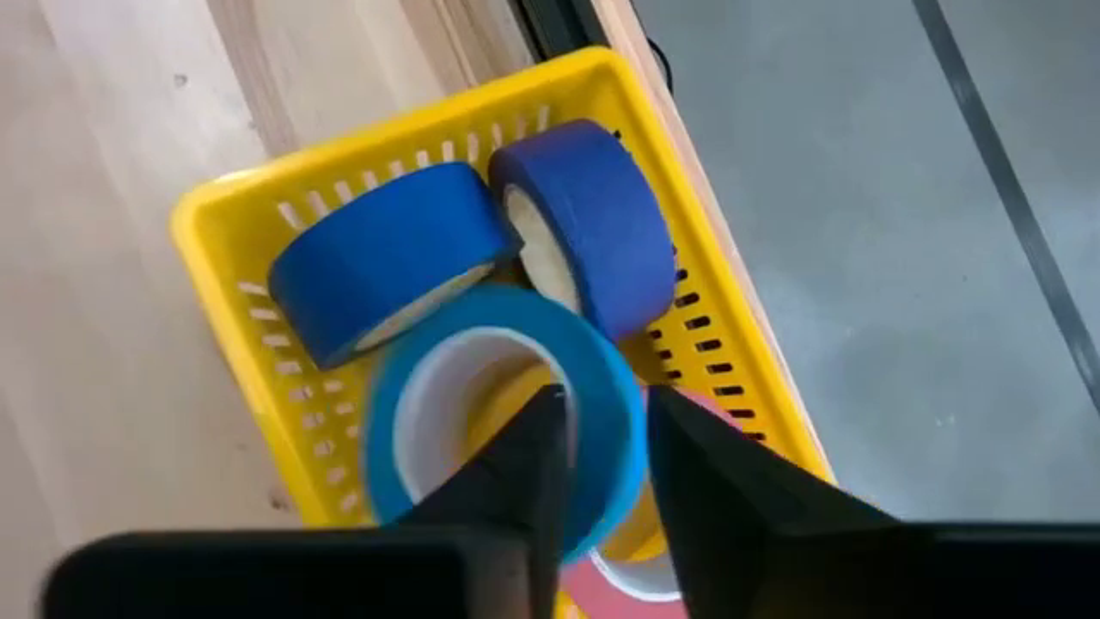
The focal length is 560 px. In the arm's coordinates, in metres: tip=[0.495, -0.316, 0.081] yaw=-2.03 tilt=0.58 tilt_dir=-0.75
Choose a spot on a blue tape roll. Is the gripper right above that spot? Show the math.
Blue tape roll: pixel (403, 248)
Where the gripper would land: (614, 404)
Gap right in the image ≈ -0.043 m
Gap up in the image ≈ 0.033 m
Image right, in the arm's axes = (cos(yaw), sin(yaw)) = (cos(-2.03), sin(-2.03)) = (-0.443, -0.896)
Image up, in the arm's axes = (-sin(yaw), cos(yaw)) = (0.896, -0.443)
Move = gap right × image right + gap up × image up = -0.043 × (-0.443, -0.896) + 0.033 × (0.896, -0.443) = (0.049, 0.024) m
Target = tip + move = (0.495, -0.316) + (0.049, 0.024) = (0.544, -0.292) m
Distance to move = √(0.049² + 0.024²) = 0.055 m
Lined up (within 0.02 m)? 0.055 ≥ 0.02, so no
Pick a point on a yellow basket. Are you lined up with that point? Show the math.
Yellow basket: pixel (238, 220)
Where the gripper would land: (614, 404)
Gap right in the image ≈ -0.080 m
Gap up in the image ≈ 0.040 m
Image right, in the arm's axes = (cos(yaw), sin(yaw)) = (cos(-2.03), sin(-2.03)) = (-0.443, -0.896)
Image up, in the arm's axes = (-sin(yaw), cos(yaw)) = (0.896, -0.443)
Move = gap right × image right + gap up × image up = -0.080 × (-0.443, -0.896) + 0.040 × (0.896, -0.443) = (0.071, 0.054) m
Target = tip + move = (0.495, -0.316) + (0.071, 0.054) = (0.566, -0.262) m
Distance to move = √(0.071² + 0.054²) = 0.089 m
Lined up (within 0.02 m)? 0.089 ≥ 0.02, so no
